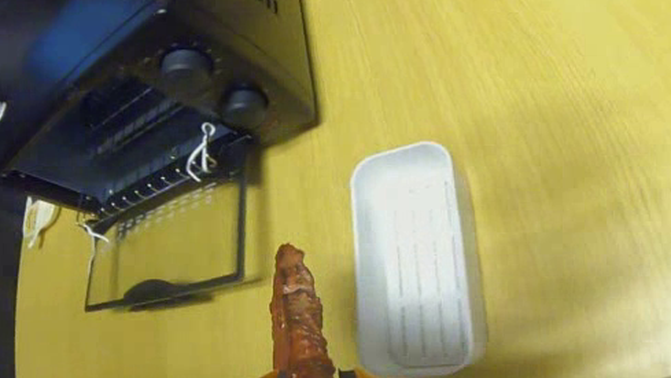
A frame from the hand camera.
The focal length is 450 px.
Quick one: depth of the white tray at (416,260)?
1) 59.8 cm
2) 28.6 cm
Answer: 2
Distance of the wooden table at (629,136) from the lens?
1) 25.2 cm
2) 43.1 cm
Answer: 1
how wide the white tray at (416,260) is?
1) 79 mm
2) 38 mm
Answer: 1
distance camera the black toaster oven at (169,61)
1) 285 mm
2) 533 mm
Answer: 1
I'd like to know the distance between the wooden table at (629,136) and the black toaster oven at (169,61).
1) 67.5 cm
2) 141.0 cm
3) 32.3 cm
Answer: 3
